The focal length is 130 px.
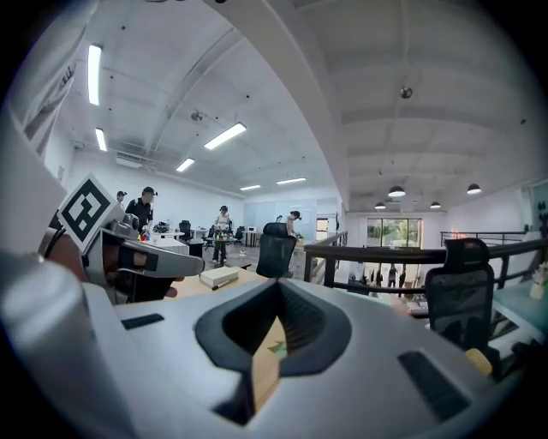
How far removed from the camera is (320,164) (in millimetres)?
4842

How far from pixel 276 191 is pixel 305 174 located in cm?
159.5

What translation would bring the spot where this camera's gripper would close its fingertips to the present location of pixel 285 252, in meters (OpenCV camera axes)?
(0.093, 0.400, 1.472)

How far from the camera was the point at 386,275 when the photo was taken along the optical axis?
5.467 metres

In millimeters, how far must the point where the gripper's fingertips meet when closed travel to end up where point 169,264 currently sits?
126

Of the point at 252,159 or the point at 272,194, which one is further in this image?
the point at 272,194

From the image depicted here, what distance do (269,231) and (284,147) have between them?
335.7cm

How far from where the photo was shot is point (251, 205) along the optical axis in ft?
21.595

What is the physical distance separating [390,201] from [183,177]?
9.584 metres

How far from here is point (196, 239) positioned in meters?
4.997

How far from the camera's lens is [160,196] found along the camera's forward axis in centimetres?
409.3

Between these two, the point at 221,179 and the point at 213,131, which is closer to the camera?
the point at 213,131

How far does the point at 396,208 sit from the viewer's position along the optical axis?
5.168 m

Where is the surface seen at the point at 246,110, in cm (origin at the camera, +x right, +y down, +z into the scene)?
(-74.9, -244.2, 242.3)

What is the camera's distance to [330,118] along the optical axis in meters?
1.025

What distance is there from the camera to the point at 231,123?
9.334 feet

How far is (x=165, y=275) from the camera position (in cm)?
11.7

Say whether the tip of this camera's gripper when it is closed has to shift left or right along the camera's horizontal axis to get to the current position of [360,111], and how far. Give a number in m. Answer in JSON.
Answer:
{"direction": "right", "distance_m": 1.812}

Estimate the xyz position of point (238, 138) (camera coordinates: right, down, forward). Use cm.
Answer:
(-122.4, -236.7, 347.5)

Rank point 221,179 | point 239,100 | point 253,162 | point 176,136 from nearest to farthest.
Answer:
point 239,100
point 176,136
point 253,162
point 221,179

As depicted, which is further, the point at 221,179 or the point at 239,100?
the point at 221,179

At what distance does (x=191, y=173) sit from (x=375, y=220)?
9492mm

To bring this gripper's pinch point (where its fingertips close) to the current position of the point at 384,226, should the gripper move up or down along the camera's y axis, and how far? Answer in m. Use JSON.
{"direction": "down", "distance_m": 0.505}

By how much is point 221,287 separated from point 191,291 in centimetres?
16.7

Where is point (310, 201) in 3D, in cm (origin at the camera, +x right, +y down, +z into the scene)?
(138.6, -63.5, 552.7)

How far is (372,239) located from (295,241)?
680.2 centimetres

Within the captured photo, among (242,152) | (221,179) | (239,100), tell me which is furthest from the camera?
(221,179)
